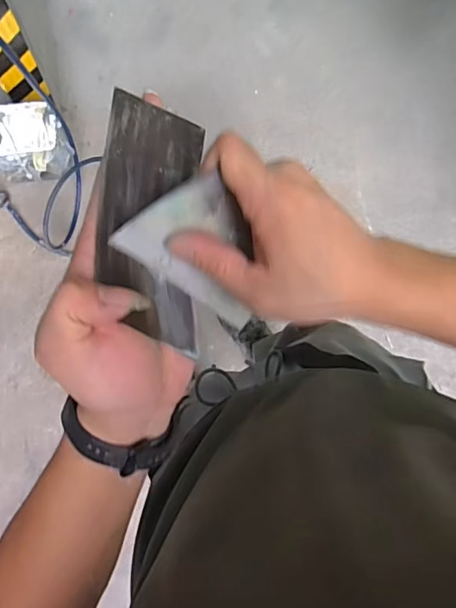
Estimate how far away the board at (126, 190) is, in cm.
29.2
